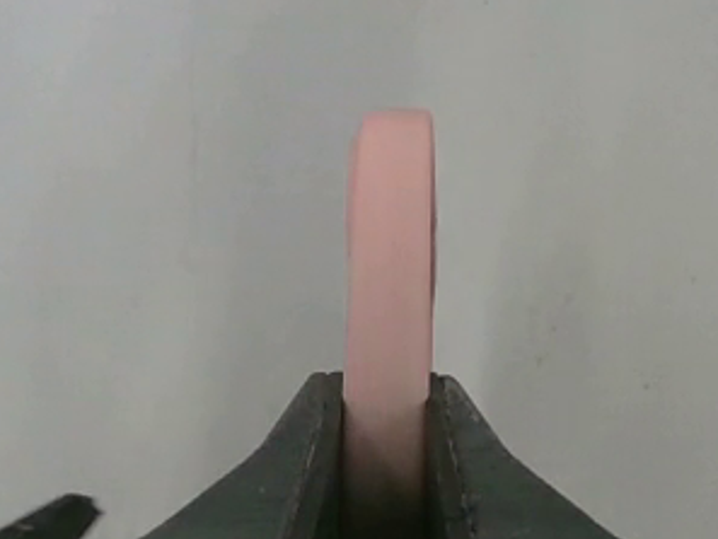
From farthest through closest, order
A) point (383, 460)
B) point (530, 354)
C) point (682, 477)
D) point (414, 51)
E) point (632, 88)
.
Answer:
point (414, 51) > point (632, 88) > point (530, 354) > point (682, 477) > point (383, 460)

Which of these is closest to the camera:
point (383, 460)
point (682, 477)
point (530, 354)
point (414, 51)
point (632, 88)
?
point (383, 460)

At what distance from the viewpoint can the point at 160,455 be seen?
0.442 meters

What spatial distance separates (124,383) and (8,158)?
0.483 feet

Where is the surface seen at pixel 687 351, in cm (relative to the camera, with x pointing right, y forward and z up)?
(14.2, 40.2, -3.5)

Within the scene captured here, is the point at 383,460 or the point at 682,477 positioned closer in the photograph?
the point at 383,460

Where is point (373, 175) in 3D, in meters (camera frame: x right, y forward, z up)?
(0.002, 0.143, 0.014)

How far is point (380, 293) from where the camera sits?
0.134 meters

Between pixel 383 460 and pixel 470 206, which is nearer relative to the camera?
pixel 383 460

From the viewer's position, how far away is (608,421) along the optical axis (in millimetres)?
401

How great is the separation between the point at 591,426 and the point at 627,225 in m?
0.093

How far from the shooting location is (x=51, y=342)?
473mm

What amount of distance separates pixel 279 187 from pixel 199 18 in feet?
0.371

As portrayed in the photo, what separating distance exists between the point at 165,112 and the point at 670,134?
0.834 feet

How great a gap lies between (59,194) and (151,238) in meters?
0.060

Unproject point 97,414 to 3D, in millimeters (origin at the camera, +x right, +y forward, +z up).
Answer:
(-125, 455, -69)

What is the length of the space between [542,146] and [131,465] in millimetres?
244

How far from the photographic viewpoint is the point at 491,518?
8.8cm

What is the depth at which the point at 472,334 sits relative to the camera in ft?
1.395

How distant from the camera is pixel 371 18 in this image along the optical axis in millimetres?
488

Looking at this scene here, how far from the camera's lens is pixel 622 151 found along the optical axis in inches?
17.15

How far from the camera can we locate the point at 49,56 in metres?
0.527

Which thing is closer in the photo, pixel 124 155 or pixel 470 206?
pixel 470 206
